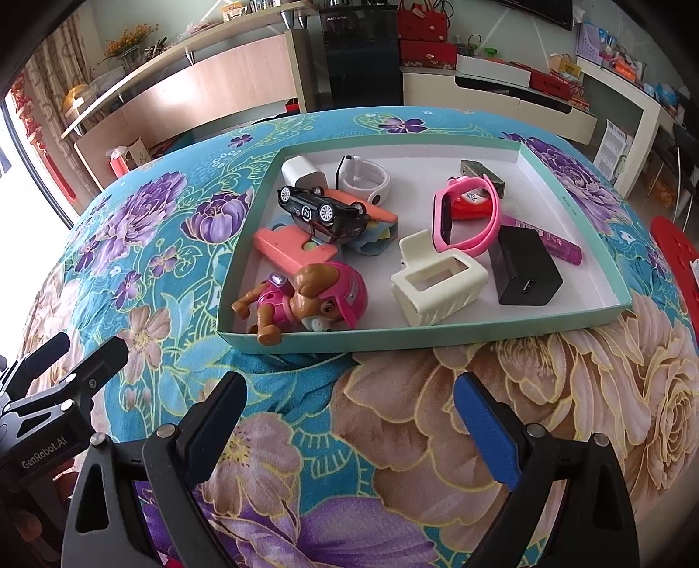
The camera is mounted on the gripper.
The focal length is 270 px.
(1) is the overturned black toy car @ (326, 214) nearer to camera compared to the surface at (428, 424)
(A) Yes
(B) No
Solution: (B) No
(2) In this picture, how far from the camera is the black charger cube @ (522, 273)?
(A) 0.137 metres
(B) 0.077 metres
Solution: (A) 0.137 metres
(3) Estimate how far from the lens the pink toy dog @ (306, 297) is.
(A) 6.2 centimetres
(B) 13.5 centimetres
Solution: (B) 13.5 centimetres
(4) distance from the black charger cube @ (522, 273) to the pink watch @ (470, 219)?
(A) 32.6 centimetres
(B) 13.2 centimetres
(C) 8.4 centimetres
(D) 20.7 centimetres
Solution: (C) 8.4 centimetres
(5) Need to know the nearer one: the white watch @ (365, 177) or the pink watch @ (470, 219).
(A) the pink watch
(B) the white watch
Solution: (A) the pink watch
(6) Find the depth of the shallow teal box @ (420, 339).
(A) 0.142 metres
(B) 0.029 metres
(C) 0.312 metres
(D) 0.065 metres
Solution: (A) 0.142 metres
